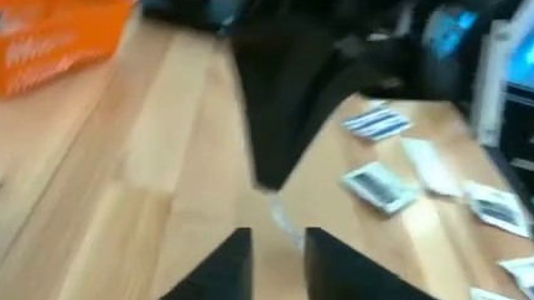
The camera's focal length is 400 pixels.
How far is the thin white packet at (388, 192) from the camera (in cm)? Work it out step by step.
Physical size ≈ 5.2 cm
Opposite edges: (355, 170), (407, 205)
Apparent size = √((407 - 355)² + (205 - 170)²) = 63 px
Distance = focal length · physical size / apparent size = 400 · 5.2 / 63 = 33.0 cm
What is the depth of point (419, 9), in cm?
17.3
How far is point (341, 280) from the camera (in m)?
0.076
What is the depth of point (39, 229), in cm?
23.3
